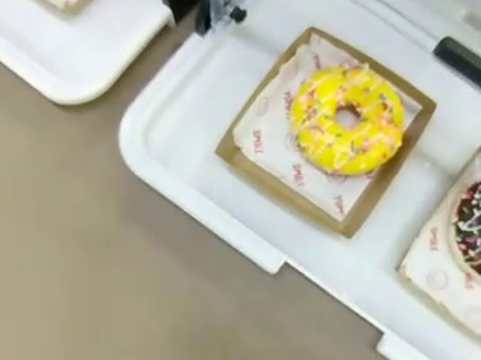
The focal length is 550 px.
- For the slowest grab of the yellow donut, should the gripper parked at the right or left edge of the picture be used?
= left
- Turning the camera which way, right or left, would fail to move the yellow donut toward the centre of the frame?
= left
